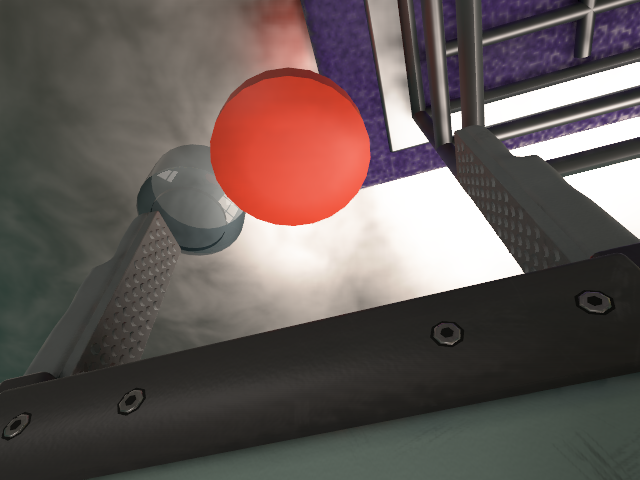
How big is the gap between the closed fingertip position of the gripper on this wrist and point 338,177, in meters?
0.031

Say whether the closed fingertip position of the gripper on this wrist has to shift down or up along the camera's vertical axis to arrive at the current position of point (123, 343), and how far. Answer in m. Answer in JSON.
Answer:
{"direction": "down", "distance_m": 0.046}

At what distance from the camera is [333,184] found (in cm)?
17.9

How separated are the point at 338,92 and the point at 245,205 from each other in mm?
65

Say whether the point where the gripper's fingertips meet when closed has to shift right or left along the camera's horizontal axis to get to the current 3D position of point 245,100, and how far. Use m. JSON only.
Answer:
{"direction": "left", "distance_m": 0.025}

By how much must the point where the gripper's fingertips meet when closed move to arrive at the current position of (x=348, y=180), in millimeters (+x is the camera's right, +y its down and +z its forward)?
(18, -9, 28)

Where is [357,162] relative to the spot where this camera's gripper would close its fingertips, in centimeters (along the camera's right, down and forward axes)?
(2.1, -1.7, 2.4)

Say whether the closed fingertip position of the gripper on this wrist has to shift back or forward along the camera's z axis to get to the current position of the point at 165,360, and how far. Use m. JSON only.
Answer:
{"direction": "back", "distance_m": 0.082}

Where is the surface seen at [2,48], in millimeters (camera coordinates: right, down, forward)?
(-203, -122, 258)

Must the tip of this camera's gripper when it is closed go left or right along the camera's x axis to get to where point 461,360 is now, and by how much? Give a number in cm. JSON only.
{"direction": "right", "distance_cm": 2.4}

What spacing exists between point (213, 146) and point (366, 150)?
2.58 inches

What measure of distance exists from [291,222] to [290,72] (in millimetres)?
67

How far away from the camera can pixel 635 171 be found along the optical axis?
1.105ft

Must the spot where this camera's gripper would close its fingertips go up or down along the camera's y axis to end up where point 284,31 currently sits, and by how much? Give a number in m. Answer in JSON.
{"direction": "up", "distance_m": 0.118}

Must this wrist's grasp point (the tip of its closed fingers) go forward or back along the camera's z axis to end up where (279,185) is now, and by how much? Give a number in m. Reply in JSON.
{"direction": "forward", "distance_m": 0.026}

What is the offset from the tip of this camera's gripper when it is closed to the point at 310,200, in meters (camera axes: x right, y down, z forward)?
(0.000, -0.001, 0.031)

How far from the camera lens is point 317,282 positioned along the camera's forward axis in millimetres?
389

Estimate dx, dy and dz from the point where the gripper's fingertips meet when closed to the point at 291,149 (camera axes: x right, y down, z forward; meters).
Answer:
(-0.007, -0.021, 0.016)

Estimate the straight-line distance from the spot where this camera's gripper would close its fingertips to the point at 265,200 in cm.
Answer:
3.6

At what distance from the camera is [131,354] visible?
0.376ft
